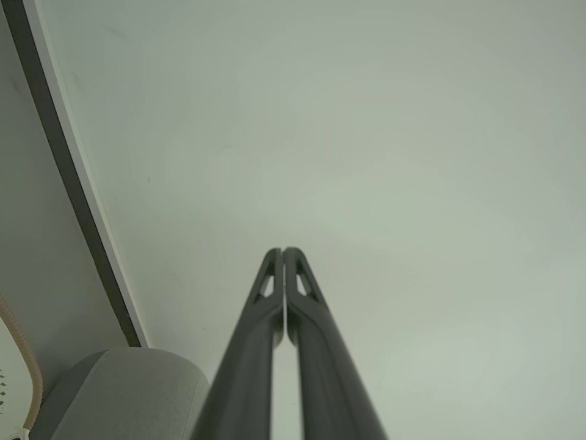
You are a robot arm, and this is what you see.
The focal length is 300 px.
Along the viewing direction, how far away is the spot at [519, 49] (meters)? Maybe 0.534 meters.
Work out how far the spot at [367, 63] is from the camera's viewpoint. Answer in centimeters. Estimated at 54.8 centimeters.
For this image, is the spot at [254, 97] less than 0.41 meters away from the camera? no
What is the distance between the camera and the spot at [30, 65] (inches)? Depth: 20.5 inches.
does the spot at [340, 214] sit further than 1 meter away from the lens no
